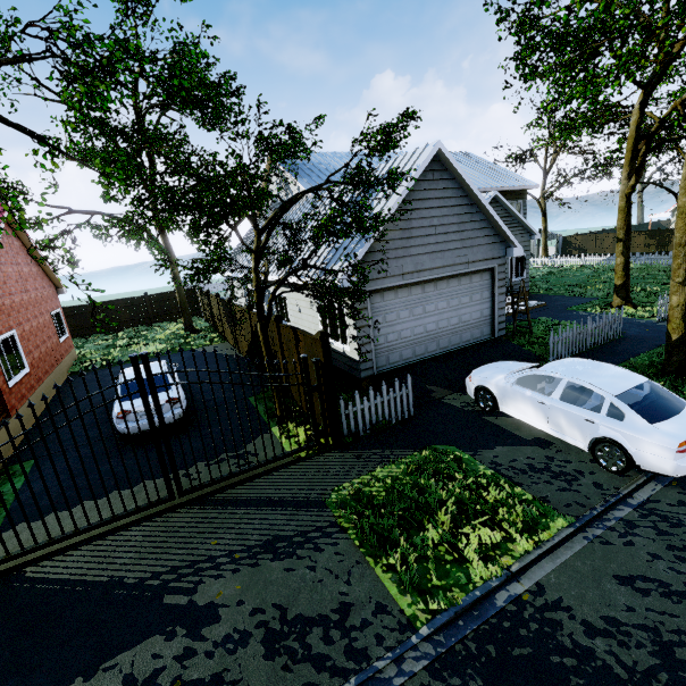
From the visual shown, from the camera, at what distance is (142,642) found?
14.5 ft

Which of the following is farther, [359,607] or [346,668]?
[359,607]

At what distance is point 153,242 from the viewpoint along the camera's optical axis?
15.5 meters

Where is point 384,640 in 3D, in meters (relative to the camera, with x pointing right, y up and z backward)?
(0.48, -3.48, -4.28)

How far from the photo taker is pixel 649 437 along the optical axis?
6011mm

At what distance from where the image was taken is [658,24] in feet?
30.6

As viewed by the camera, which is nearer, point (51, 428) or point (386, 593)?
point (386, 593)

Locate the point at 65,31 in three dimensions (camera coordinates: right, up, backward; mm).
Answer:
(-4693, 5271, -6026)

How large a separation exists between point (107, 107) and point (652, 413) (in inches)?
493

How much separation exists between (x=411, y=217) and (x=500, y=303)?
187 inches

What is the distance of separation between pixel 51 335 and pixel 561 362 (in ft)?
60.6

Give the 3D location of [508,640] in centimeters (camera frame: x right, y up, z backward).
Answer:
(187, -336, -417)

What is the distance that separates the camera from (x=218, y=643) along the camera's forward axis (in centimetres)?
436

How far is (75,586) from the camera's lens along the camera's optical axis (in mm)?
5275

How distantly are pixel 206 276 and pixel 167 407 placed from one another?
351cm

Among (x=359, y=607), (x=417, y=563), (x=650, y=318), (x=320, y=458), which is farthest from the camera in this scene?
(x=650, y=318)

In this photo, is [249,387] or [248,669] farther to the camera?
[249,387]

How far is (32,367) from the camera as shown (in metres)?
12.1

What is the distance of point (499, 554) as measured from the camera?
5243 millimetres

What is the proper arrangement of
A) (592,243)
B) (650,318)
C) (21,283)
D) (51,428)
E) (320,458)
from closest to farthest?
(320,458) < (51,428) < (21,283) < (650,318) < (592,243)

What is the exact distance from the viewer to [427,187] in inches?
409

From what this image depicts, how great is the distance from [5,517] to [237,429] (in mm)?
4658

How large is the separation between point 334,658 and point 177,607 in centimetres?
223
